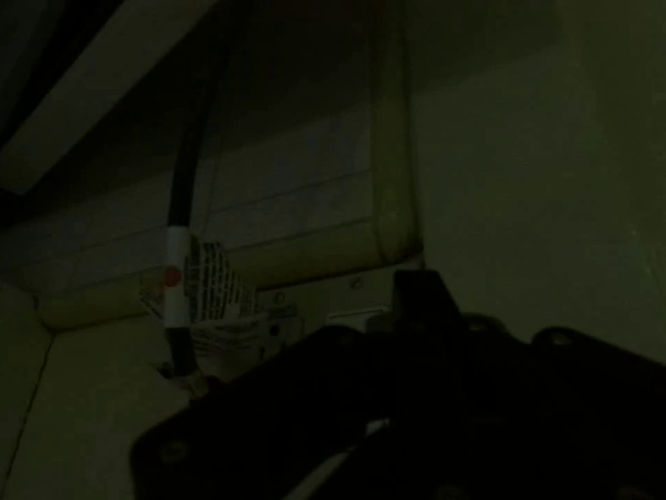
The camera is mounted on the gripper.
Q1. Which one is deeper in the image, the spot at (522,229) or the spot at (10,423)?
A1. the spot at (10,423)

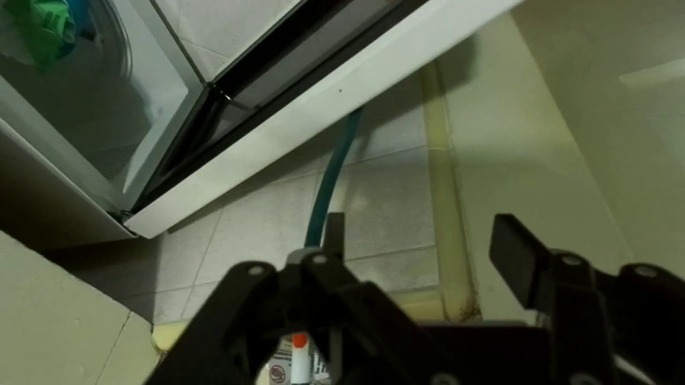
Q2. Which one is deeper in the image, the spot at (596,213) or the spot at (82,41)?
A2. the spot at (82,41)

